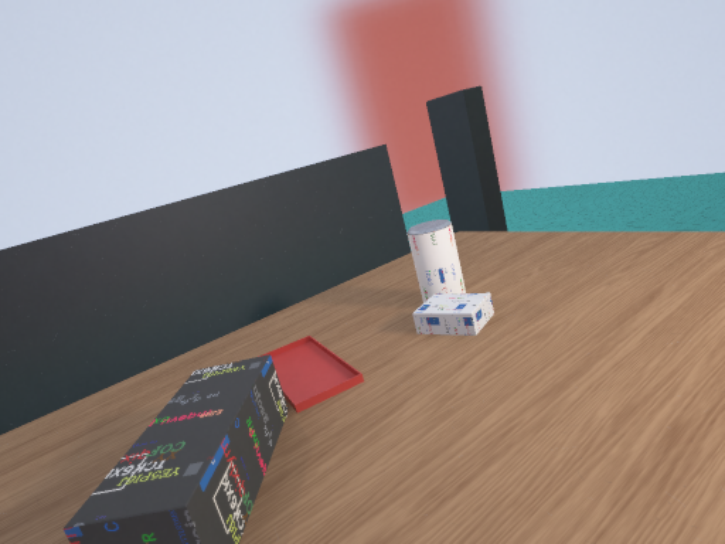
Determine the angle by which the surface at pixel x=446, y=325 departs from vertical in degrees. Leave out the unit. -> 0
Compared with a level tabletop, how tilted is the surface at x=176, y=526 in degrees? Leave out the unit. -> 90
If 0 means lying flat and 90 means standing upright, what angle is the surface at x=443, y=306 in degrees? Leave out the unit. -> 1
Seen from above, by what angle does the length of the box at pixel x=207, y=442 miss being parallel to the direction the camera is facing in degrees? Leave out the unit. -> 7
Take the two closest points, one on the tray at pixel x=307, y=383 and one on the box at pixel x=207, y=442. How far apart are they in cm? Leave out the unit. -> 0.6
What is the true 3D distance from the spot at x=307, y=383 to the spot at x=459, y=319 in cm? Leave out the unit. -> 20.3
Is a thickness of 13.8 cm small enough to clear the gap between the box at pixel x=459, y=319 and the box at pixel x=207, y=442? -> Yes.
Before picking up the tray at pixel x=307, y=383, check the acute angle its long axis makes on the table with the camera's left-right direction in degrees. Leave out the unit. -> 64
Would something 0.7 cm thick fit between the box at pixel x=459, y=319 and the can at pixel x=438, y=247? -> Yes.
